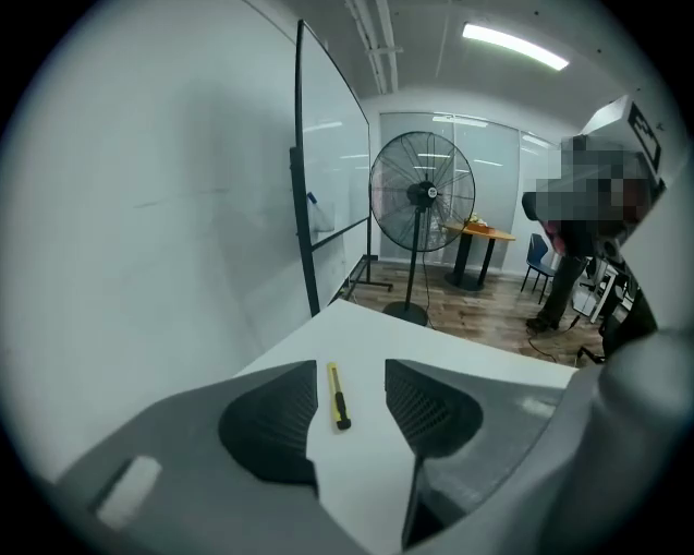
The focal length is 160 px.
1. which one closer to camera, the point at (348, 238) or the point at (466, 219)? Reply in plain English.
In this photo, of the point at (348, 238) and the point at (466, 219), the one closer to the camera is the point at (466, 219).
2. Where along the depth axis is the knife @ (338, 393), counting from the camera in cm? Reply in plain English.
From where the picture was taken, the knife @ (338, 393) is about 17.4 centimeters away.
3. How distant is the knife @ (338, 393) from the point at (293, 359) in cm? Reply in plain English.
The point at (293, 359) and the knife @ (338, 393) are 10.0 centimeters apart.
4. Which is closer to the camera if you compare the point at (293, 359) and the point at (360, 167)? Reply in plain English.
Of the point at (293, 359) and the point at (360, 167), the camera is closer to the point at (293, 359).
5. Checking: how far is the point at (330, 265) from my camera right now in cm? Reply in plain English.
Relative to the camera, the point at (330, 265) sits at a depth of 139.6 centimeters.
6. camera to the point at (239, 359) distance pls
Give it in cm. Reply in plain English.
Measured from the camera, the point at (239, 359) is 57.4 centimeters away.
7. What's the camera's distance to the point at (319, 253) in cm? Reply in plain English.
The distance from the camera to the point at (319, 253) is 119.2 centimeters.
